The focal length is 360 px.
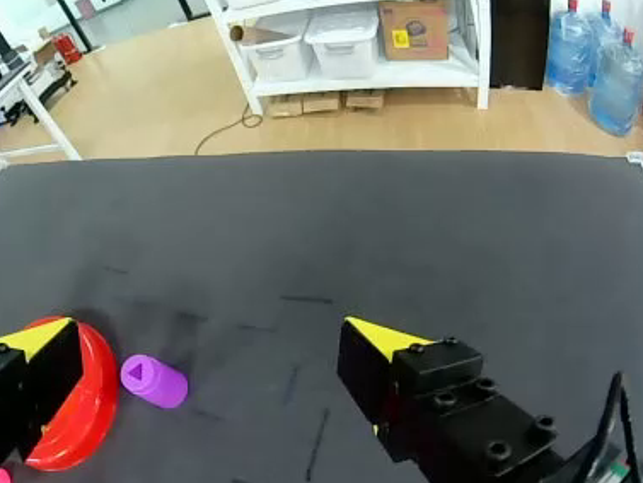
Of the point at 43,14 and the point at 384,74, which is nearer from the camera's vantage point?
the point at 384,74

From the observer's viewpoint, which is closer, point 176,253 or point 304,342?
point 304,342

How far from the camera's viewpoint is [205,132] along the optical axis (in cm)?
172.7

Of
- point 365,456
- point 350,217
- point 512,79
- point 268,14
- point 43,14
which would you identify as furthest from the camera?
point 43,14

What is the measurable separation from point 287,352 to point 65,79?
13.009 ft

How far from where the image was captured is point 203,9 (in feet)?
9.54

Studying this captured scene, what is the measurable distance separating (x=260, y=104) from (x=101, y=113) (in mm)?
1438

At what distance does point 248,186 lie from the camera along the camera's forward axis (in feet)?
1.31

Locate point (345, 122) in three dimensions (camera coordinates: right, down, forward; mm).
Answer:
(120, -513, 1526)

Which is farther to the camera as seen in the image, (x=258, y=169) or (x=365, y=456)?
(x=258, y=169)

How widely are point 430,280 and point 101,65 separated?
390.6 cm

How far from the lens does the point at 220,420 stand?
0.26 metres

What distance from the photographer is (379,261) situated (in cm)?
32.0

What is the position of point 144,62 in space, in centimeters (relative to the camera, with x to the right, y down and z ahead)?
(-148.4, -157.0, 258.5)

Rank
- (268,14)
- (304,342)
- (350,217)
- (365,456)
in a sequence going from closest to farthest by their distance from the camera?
(365,456) → (304,342) → (350,217) → (268,14)

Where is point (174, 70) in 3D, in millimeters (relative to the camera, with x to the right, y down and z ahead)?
(-1041, -1271, 2299)

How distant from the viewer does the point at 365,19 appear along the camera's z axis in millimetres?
1299

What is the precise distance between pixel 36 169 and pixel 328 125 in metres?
1.22

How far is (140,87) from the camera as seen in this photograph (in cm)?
227.9

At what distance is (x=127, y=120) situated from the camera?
6.624ft

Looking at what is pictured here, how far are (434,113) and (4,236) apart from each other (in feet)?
5.02

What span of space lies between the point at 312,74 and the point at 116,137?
51.64 inches

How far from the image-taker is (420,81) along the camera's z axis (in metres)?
1.38
